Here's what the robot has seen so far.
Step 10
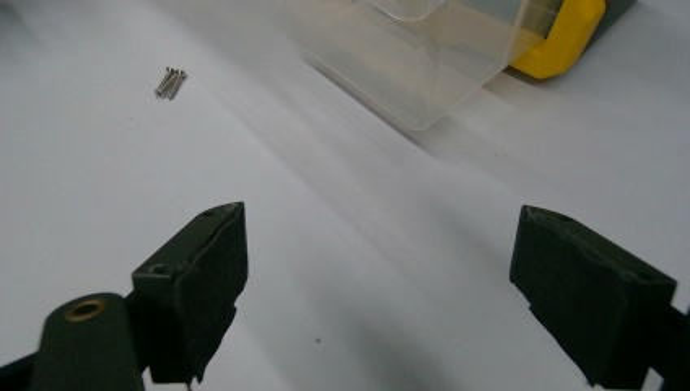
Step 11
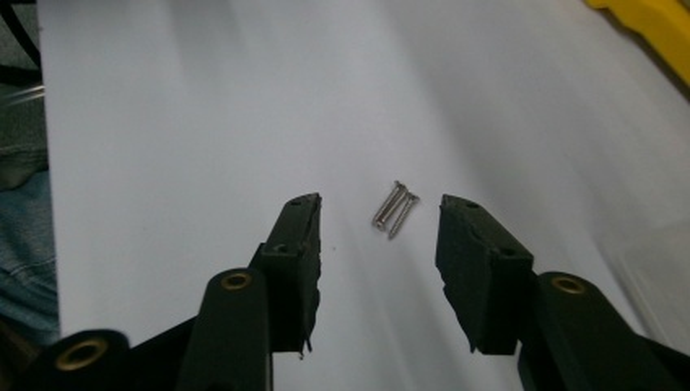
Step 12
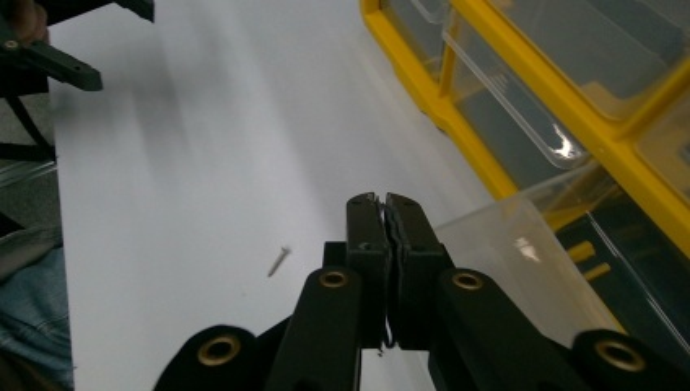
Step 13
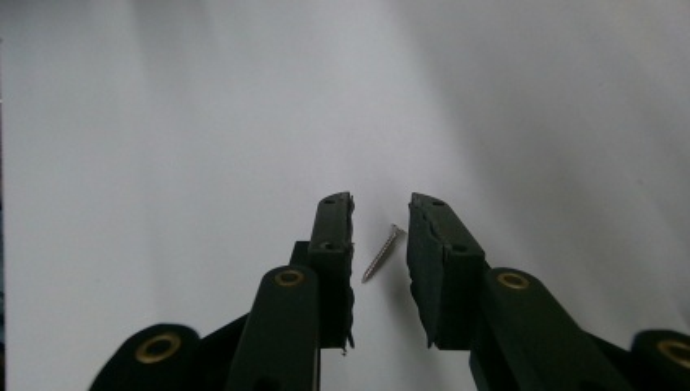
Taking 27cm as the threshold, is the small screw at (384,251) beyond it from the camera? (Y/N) N
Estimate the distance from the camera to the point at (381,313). 12.8cm.
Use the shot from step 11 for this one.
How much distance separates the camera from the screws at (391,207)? Roughly 17.6cm from the viewpoint.
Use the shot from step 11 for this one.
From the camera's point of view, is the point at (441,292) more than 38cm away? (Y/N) N
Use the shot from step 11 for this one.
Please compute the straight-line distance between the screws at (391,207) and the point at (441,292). Roughly 4.6cm in a straight line.
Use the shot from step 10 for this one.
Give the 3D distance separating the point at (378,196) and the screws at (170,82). My estimate is 17.3cm.
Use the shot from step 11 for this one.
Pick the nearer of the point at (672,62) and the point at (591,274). The point at (591,274) is the nearer one.
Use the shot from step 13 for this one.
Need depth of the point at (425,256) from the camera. The camera is 8.1cm from the point at (425,256).
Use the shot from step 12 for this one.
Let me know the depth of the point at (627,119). About 14.2cm.
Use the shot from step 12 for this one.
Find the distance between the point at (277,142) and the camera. Approximately 31.6cm.
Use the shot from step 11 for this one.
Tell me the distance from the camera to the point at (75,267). It's 17.7cm away.
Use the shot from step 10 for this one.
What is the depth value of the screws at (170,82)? It's roughly 24.6cm from the lens.
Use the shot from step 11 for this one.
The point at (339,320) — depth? The camera is 15.9cm from the point at (339,320).
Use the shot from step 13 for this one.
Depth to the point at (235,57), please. I'd say 17.8cm.
